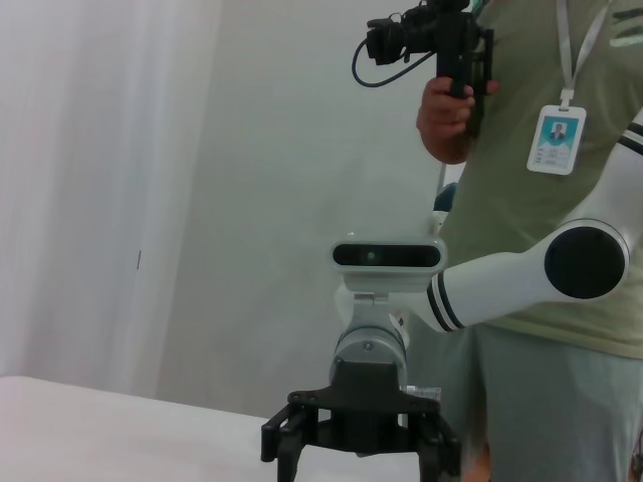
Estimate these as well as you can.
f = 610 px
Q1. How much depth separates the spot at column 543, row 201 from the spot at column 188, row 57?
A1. 0.527 meters

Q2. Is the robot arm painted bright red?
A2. No, it's mostly white.

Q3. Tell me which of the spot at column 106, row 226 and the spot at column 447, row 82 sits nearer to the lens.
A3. The spot at column 447, row 82

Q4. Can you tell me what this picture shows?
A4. A white robot arm with a black gripper and a mounted camera is over a white surface, while someone in a green shirt with a lanyard badge stands behind it holding a black device.

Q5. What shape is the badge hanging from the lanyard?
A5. It is a rectangle with rounded corners.

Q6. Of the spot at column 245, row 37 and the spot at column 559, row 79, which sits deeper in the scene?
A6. The spot at column 245, row 37

